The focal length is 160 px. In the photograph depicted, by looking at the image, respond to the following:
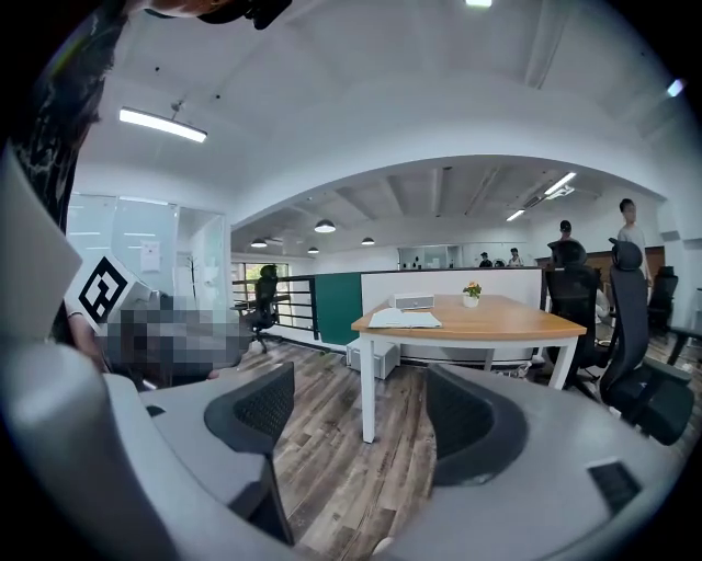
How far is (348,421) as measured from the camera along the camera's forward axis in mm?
946

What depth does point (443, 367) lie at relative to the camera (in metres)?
0.073

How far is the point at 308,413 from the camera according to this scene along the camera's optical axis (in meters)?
1.014

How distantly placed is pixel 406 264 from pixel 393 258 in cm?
60.3

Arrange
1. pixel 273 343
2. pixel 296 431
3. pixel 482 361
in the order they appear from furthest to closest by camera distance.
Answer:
1. pixel 273 343
2. pixel 482 361
3. pixel 296 431

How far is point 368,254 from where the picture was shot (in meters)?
6.509

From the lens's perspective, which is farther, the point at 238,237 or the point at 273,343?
the point at 238,237

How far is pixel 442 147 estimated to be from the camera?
1.353 meters

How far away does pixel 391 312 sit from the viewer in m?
0.826

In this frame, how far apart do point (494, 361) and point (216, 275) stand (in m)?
4.626

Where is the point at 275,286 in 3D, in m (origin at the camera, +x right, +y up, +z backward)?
(-1.130, -0.036, -2.213)

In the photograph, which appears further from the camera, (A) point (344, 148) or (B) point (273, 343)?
(B) point (273, 343)

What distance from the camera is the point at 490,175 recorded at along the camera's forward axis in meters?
3.008

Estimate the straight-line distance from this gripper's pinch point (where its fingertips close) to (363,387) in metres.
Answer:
0.780

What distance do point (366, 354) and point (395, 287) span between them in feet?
3.335

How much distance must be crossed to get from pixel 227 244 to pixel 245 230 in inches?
90.33

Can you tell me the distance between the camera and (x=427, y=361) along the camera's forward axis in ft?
5.053

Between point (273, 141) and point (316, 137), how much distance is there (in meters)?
0.836

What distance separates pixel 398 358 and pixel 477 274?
1.136 metres

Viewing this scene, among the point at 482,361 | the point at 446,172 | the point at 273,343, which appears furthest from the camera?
the point at 446,172

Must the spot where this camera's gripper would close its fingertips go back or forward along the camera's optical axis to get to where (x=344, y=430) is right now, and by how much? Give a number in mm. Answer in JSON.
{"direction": "forward", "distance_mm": 760}

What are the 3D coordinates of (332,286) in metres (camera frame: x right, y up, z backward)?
(-0.267, -0.030, -1.934)

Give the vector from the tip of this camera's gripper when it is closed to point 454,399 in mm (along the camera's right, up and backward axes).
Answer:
(49, 4, 51)

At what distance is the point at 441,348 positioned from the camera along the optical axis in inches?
58.43

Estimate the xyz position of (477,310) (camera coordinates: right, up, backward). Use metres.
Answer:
(0.679, -0.148, -0.796)

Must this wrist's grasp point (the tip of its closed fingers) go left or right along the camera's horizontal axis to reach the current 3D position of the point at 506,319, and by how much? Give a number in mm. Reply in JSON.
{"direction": "right", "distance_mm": 699}

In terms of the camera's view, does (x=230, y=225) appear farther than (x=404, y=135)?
Yes
